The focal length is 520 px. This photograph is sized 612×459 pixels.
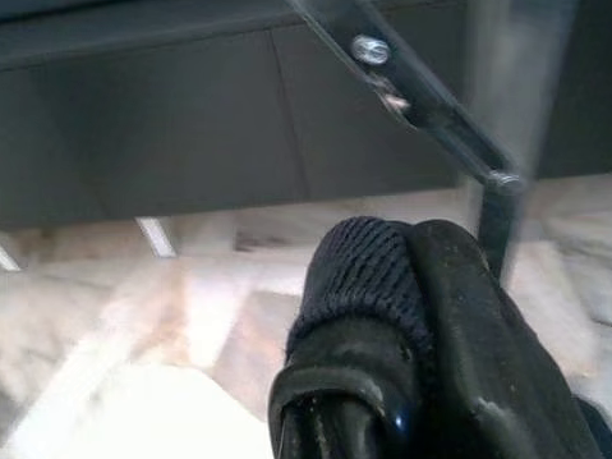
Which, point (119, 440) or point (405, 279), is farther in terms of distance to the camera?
point (119, 440)

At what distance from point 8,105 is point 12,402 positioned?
1.855 feet

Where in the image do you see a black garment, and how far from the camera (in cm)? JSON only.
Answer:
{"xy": [360, 280], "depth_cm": 6.7}

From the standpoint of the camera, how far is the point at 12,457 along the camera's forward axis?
0.930m

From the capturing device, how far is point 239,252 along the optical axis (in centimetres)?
117.1

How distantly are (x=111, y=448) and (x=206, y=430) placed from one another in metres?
0.168

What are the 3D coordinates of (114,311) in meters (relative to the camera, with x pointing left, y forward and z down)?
(0.409, 1.120, 0.174)

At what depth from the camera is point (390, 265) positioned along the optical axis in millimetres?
70

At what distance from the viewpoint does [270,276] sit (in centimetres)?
110.1

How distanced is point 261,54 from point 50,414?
2.493 feet

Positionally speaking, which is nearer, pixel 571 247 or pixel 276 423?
pixel 276 423

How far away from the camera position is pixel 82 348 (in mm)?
1068

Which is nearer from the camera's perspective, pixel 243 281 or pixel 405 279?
pixel 405 279

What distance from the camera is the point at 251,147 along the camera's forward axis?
33.07 inches

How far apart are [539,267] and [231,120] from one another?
2.079 feet

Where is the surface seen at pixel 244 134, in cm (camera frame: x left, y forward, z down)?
(9.7, 82.3, -15.1)

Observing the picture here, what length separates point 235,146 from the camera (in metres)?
0.841

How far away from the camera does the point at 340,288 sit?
67 millimetres
